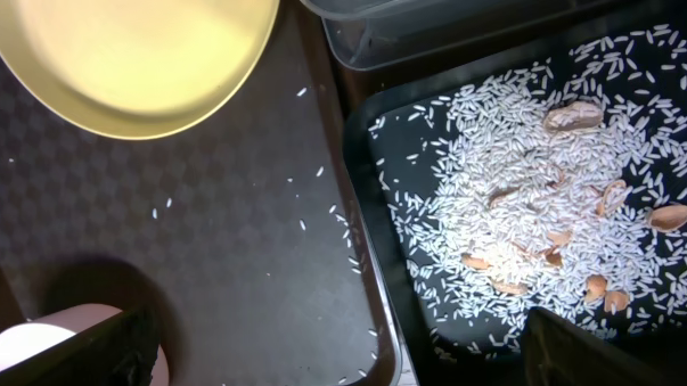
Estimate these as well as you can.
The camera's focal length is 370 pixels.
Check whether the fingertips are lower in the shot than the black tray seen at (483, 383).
No
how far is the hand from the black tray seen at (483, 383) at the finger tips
About 178 millimetres
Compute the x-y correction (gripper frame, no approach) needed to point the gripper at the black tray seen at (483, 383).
Right by 91 millimetres and down by 124 millimetres
